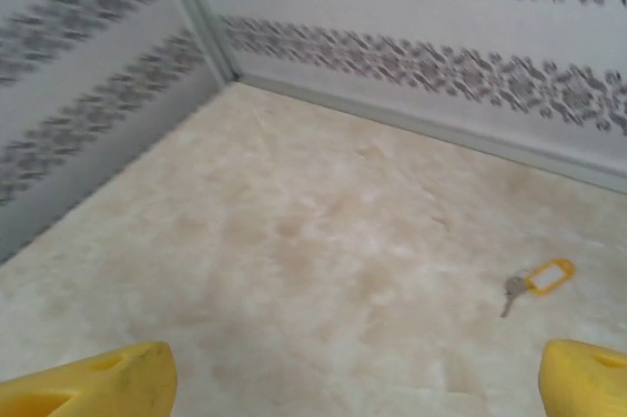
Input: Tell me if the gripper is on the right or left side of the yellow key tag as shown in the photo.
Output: left
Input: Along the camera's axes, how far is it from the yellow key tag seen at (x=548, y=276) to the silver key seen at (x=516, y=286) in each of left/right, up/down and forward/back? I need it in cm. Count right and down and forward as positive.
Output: (-2.9, 0.9, 0.2)
